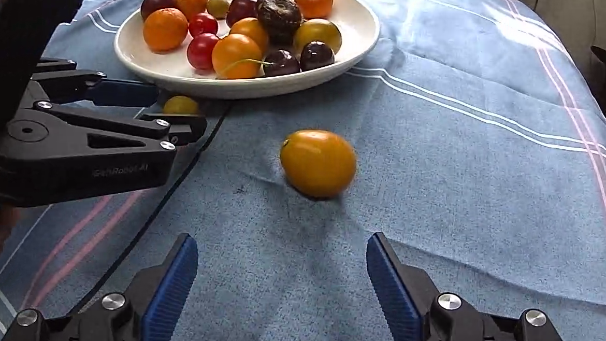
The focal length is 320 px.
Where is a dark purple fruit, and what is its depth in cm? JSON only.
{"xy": [317, 55], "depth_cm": 22.8}
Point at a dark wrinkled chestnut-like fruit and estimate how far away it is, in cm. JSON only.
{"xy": [279, 15], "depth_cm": 24.0}
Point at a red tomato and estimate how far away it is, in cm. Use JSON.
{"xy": [199, 53], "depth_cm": 24.3}
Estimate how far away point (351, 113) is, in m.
0.229
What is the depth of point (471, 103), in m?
0.248
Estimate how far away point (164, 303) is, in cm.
8.1
